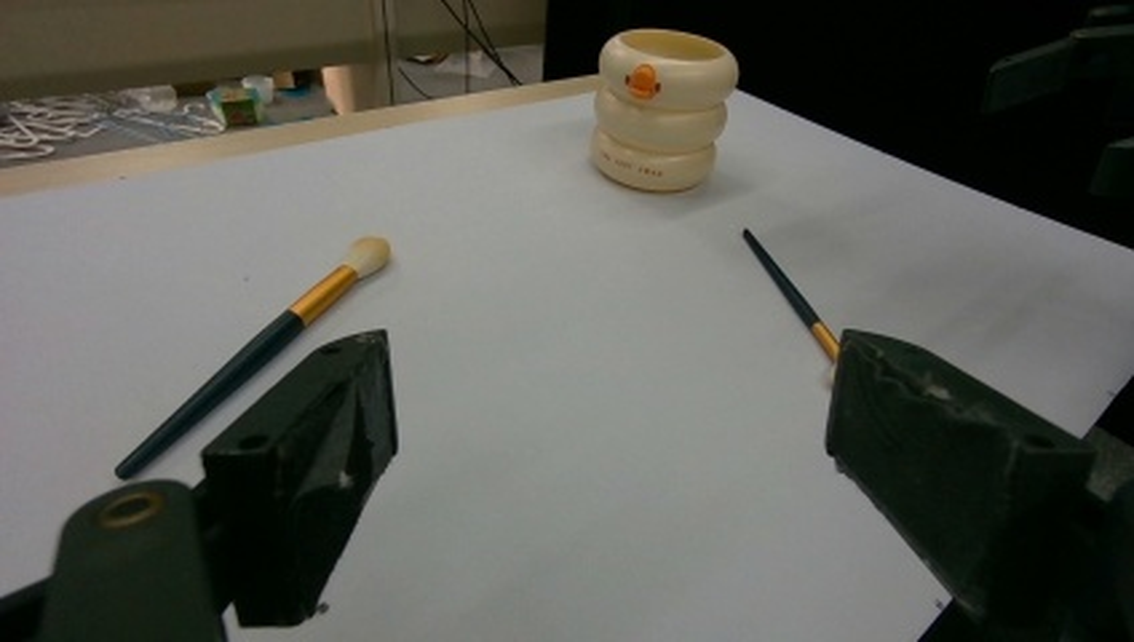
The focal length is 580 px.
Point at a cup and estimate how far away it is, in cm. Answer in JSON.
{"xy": [667, 70], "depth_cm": 39.4}
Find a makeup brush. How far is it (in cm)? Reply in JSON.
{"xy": [367, 255], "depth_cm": 33.7}
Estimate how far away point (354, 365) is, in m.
0.084
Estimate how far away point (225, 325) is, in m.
0.302
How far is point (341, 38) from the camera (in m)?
1.592
